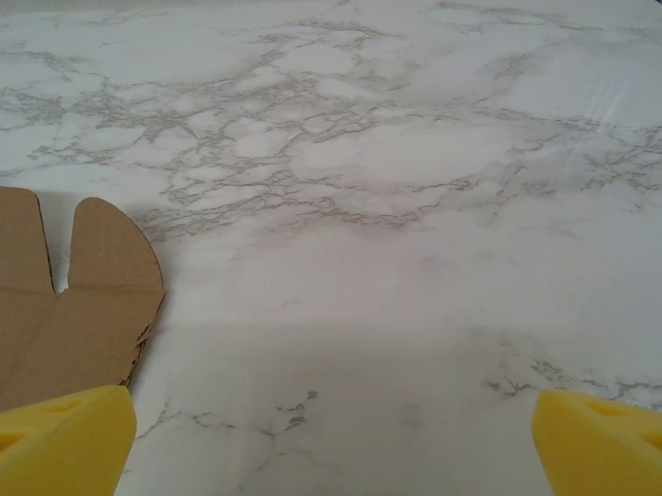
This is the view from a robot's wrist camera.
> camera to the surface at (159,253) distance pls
19.2 cm
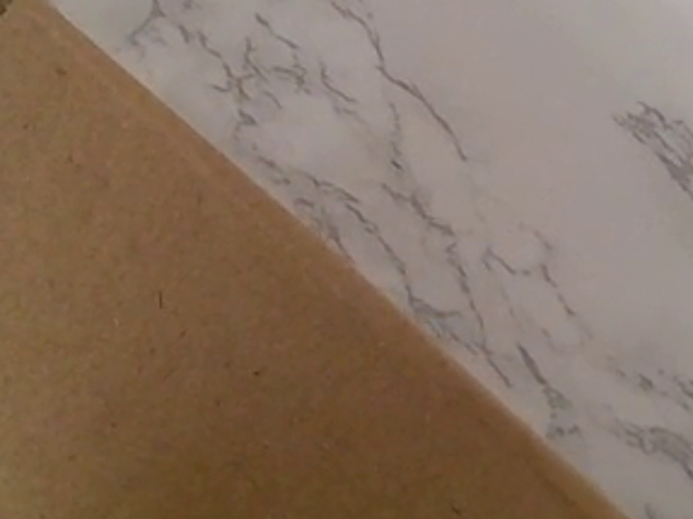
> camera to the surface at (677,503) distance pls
25.8 cm
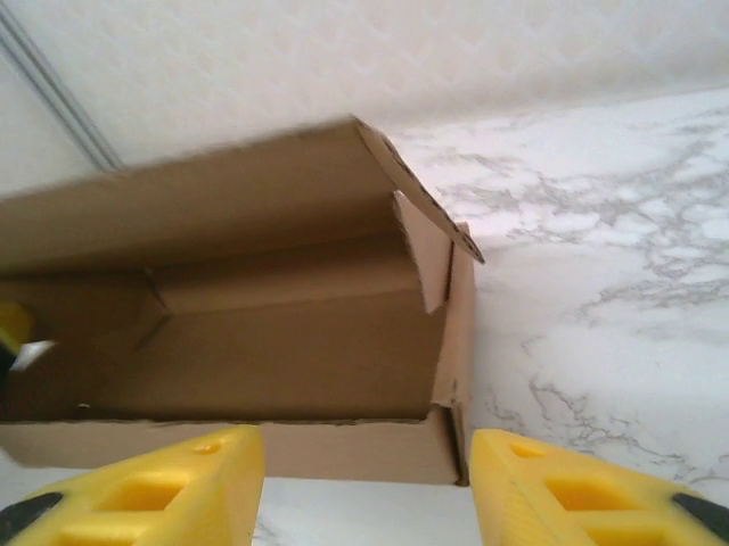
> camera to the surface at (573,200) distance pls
35.5 cm
